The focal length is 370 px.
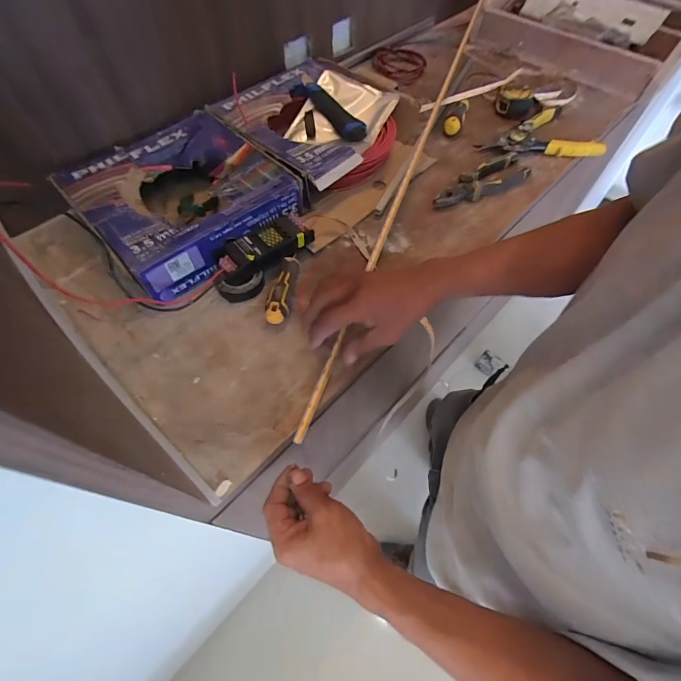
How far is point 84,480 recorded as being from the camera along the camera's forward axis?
59.8 centimetres

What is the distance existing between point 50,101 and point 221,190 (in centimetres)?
26.6

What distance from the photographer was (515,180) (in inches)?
25.11

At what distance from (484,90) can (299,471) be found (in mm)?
808

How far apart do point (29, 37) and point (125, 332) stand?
386 mm

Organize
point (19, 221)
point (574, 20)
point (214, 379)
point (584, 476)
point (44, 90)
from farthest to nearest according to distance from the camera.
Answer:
point (574, 20), point (19, 221), point (44, 90), point (214, 379), point (584, 476)

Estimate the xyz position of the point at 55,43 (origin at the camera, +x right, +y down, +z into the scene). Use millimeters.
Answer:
(-375, -391, 485)

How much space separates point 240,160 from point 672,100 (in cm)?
178.6

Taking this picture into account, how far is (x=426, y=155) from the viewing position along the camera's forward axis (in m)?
0.669

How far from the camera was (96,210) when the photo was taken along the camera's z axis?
505mm

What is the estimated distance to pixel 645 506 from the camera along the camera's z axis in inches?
7.33

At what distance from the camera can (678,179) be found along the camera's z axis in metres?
0.230

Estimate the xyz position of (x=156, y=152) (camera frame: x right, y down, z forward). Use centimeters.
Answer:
(-29.8, -30.4, 59.6)

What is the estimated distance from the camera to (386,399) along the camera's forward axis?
86.7 centimetres

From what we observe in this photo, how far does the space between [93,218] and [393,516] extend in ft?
3.984

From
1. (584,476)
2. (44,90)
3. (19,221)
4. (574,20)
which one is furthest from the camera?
(574,20)

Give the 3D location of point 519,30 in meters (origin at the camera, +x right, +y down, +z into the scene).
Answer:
(0.406, -0.703, 0.838)

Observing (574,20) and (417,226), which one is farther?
(574,20)

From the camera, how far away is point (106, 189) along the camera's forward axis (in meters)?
0.524

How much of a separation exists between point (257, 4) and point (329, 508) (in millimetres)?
847

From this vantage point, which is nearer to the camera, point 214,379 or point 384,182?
point 214,379

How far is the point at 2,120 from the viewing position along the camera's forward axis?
1.643 ft

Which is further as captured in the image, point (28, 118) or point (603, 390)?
point (28, 118)
